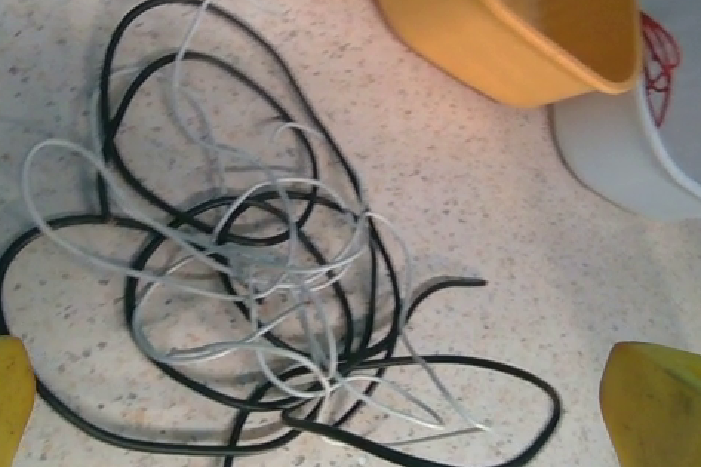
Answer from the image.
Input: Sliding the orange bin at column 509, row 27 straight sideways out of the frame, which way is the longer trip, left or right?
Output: Left
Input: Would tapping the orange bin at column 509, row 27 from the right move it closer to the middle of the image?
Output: Yes
